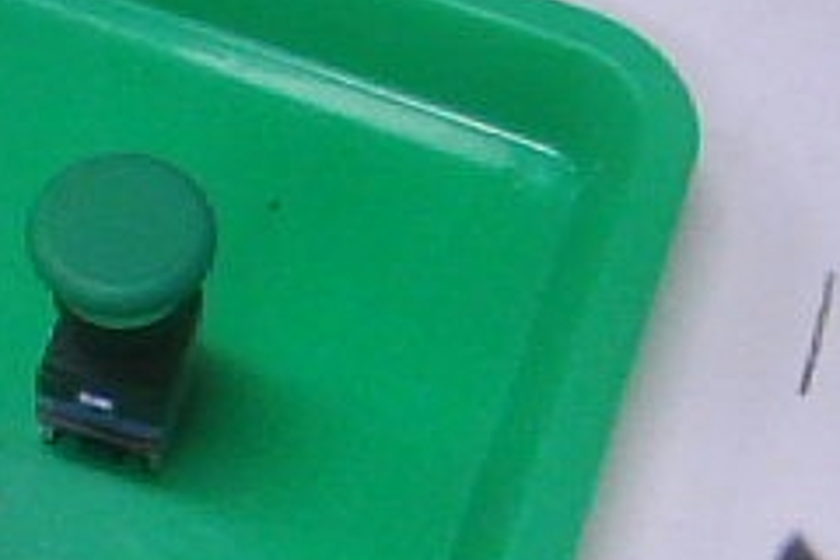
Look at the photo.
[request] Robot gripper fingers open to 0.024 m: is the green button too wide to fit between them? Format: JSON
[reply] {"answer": true}
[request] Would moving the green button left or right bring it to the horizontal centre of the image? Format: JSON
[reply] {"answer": "right"}
